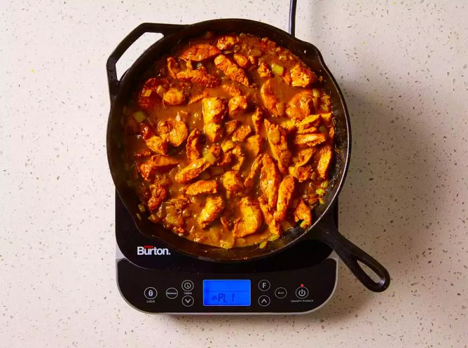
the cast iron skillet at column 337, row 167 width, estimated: 32.8 cm
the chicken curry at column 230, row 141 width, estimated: 28.1 cm
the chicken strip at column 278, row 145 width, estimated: 2.3 cm
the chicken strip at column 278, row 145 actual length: 7.5 cm
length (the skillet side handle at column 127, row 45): 9.7 cm
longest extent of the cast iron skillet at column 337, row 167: 47.7 cm
